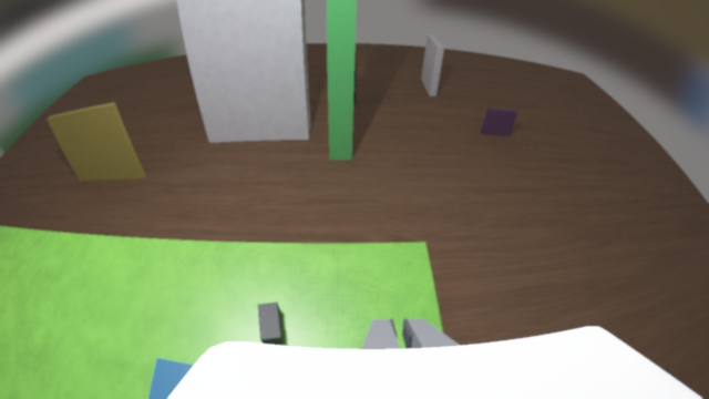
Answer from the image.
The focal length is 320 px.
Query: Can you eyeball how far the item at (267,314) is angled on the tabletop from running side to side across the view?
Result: approx. 77°
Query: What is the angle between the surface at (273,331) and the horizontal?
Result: approx. 1°
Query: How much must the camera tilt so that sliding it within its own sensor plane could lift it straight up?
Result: approx. 45°
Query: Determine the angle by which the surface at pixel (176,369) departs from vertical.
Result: approx. 90°
